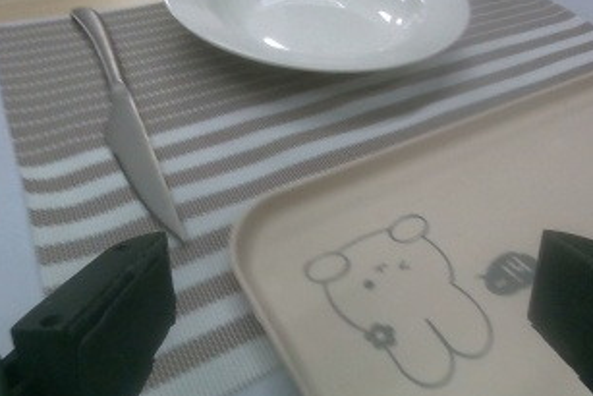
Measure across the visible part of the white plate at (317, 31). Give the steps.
Real size ≈ 16.6 cm
Edges: (192, 31), (462, 31)
Apparent size = 462 - 192 = 270 px
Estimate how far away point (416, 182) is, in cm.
22.3
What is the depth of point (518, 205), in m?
0.220
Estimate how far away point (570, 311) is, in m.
0.081
